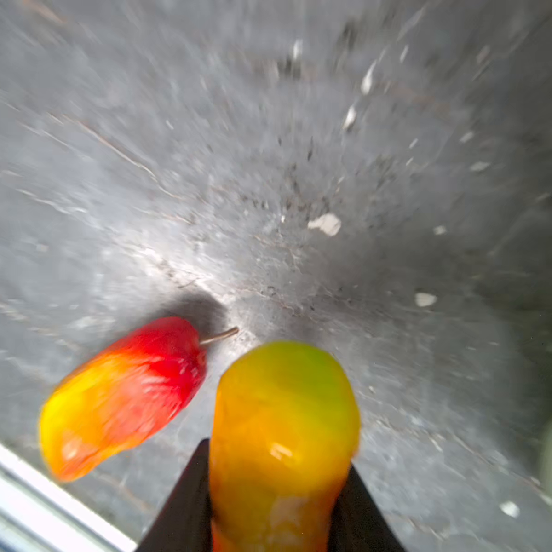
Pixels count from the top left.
Input: Give your best guess for how wide the elongated fruit at (x=129, y=389) is. Tell me briefly.
Output: Width-wise, the elongated fruit at (x=129, y=389) comes in at 4 cm.
Input: What's the span of the elongated fruit at (x=129, y=389) along its longest direction? Use a full sentence.
Output: Judging from the image, the elongated fruit at (x=129, y=389) is about 8 cm long.
Input: Which one is closer to the lens, the brown stem at (x=231, y=332) or the elongated fruit at (x=129, y=389), in this image? Use a full sentence.
Output: Looking at the brown stem at (x=231, y=332) and the elongated fruit at (x=129, y=389), what sits nearer the lens is the elongated fruit.
